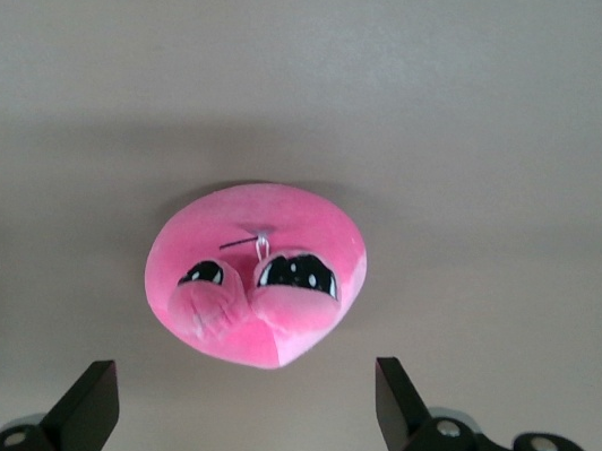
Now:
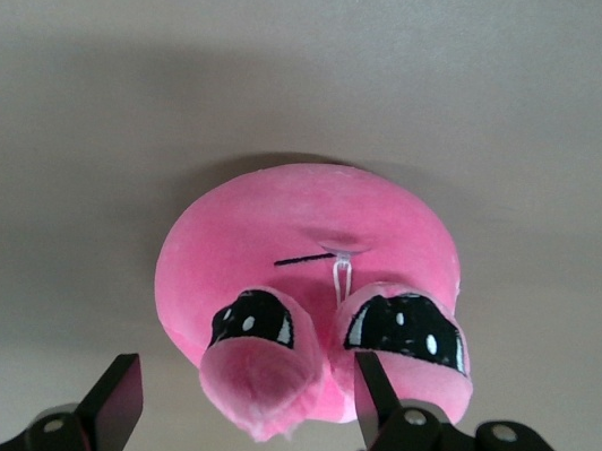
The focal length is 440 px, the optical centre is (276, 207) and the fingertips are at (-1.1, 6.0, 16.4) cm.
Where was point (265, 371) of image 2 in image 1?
[202, 297]
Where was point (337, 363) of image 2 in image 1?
[252, 296]
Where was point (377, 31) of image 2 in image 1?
[292, 88]
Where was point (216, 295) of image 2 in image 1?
[183, 274]
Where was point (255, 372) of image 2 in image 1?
[196, 298]
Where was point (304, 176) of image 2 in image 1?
[243, 192]
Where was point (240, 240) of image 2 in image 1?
[197, 235]
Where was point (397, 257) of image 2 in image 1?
[303, 237]
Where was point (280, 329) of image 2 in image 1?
[214, 276]
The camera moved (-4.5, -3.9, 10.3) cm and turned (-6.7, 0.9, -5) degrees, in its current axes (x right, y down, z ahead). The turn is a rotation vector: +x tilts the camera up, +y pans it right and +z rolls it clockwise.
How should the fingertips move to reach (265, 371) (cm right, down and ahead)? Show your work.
Same point in image 1: (202, 297)
Lens distortion: small
With the camera's turn undone = (202, 297) rotated by (6.7, -0.9, 5) degrees = (191, 238)
Parallax in y = 238 - 371 = -133 px
Pixels from centre = 238 - 207 = 31 px
Depth = (focal length × move down - pixels from centre × move ahead) / parallax = (440 × (-3.9) - 31 × 10.3) / (-133) = (-1716 - 319.3) / (-133) = -2035.3 / (-133) = 15.3 cm
Right of the camera = (x - centre x) × depth / focal length = (265 - 276) × 15.3 / 440 = -0.4 cm
Down from the camera = (y - centre y) × depth / focal length = (371 - 207) × 15.3 / 440 = 5.7 cm
From the fingertips = (right, down, depth) - fingertips = (-0.4, 5.7, 15.3) - (-1.1, 6.0, 16.4) = (0.7, -0.3, -1.1) cm
Between the fingers? yes
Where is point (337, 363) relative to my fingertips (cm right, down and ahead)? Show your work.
Same point in image 1: (252, 296)
Lens distortion: small
With the camera's turn undone = (252, 296) rotated by (6.7, -0.9, 5) degrees = (240, 241)
Parallax in y = 241 - 363 = -122 px
Pixels from centre = 241 - 207 = 34 px
Depth = (focal length × move down - pixels from centre × move ahead) / parallax = (440 × (-3.9) - 34 × 10.3) / (-122) = (-1716 - 350.2) / (-122) = -2066.2 / (-122) = 16.9 cm
Right of the camera = (x - centre x) × depth / focal length = (337 - 276) × 16.9 / 440 = 2.3 cm
Down from the camera = (y - centre y) × depth / focal length = (363 - 207) × 16.9 / 440 = 6.0 cm
From the fingertips = (right, down, depth) - fingertips = (2.3, 6.0, 16.9) - (-1.1, 6.0, 16.4) = (3.4, 0.0, 0.5) cm
Between the fingers? maybe
